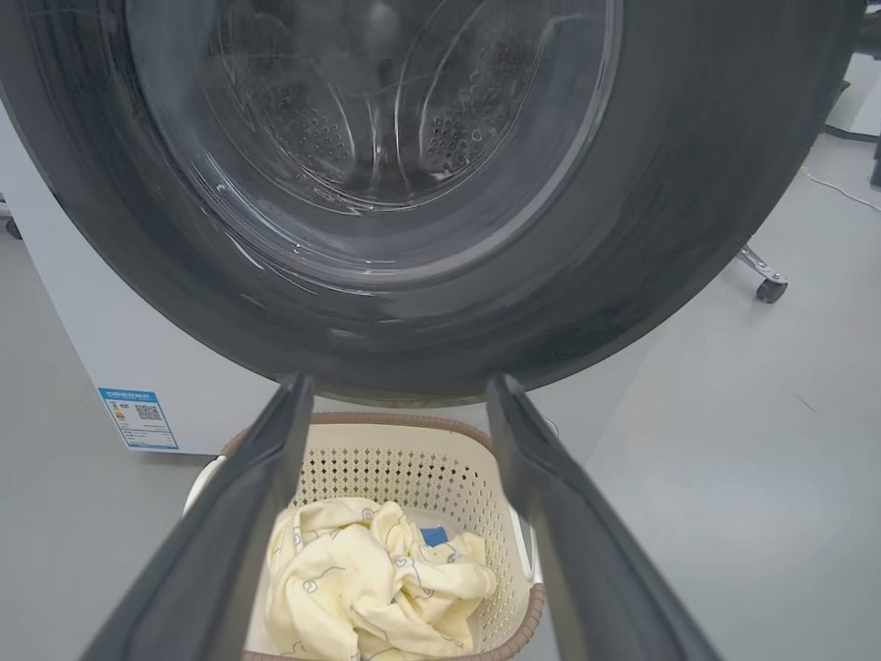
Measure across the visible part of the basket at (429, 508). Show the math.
True size ≈ 26.3 cm
Edge pixels: (328, 414), (541, 612)
Size in pixels = √((541 - 328)² + (612 - 414)²) = 291 px
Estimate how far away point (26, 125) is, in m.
0.293
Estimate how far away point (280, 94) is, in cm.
35.4
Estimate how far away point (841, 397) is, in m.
0.749
